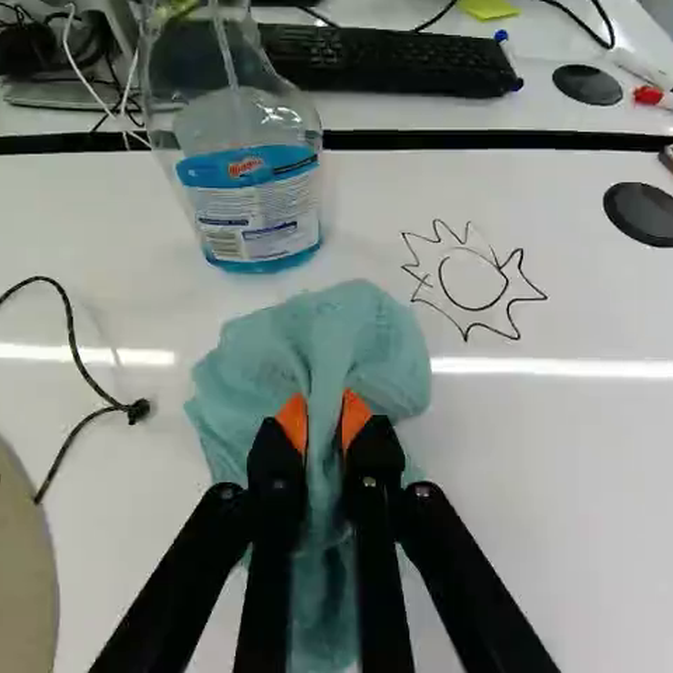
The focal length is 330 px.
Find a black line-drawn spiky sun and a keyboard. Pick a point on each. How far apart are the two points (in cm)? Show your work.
Black line-drawn spiky sun: at (474, 288), depth ~ 30.3 cm
Keyboard: at (323, 59), depth ~ 39.3 cm
Gap in the image plane ~ 31.9 cm
Depth gap = 39.3 - 30.3 = 9.0 cm
Straight-line distance = sqrt(gap in the image plane**2 + depth gap**2) = sqrt(31.9**2 + 9.0**2) = 33.1 cm
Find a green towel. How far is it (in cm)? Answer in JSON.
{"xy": [318, 344], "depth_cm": 16.0}
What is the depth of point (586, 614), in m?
0.20
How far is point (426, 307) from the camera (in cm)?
29.5
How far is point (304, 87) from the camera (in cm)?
41.1
